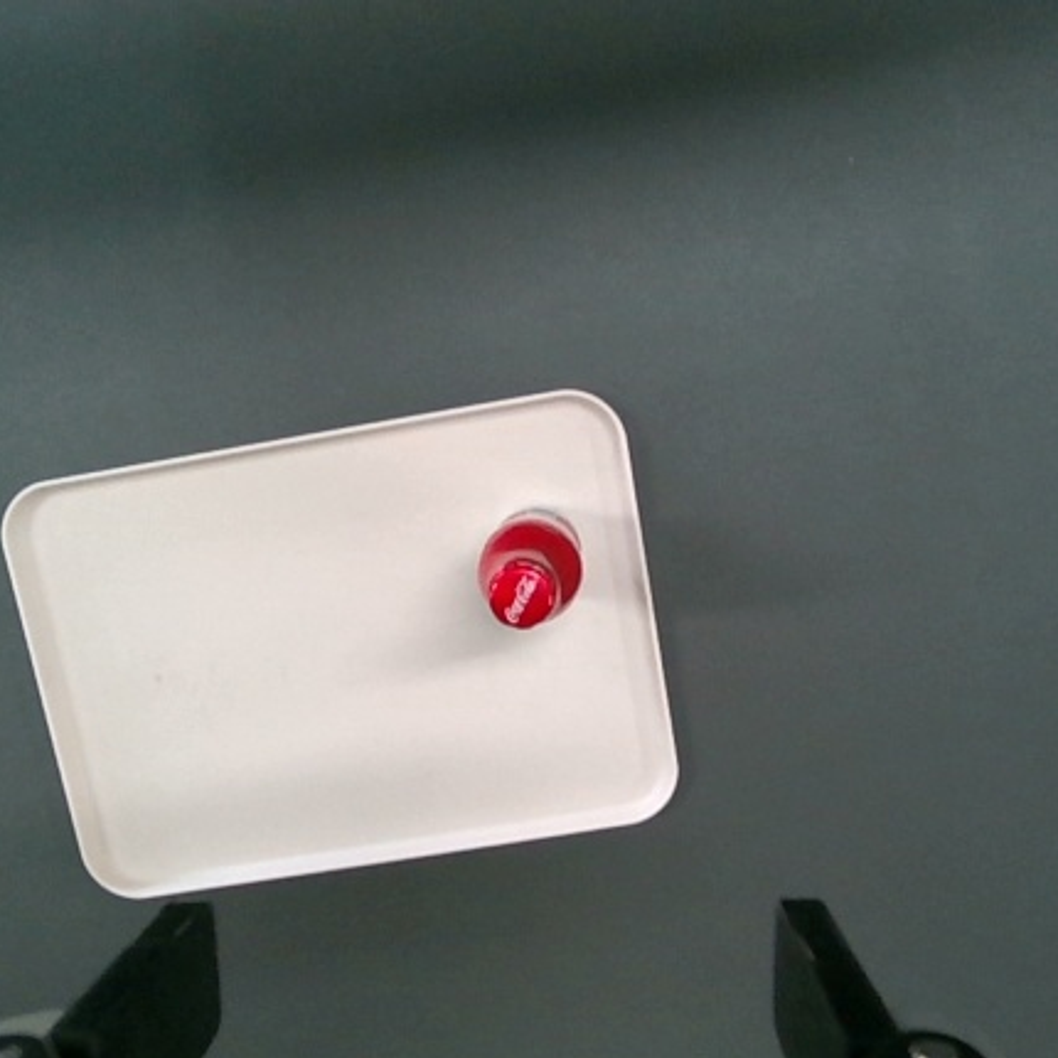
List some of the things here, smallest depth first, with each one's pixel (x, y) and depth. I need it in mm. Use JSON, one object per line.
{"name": "red bottle", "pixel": [530, 569], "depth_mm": 405}
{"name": "white tray", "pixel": [281, 658], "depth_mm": 587}

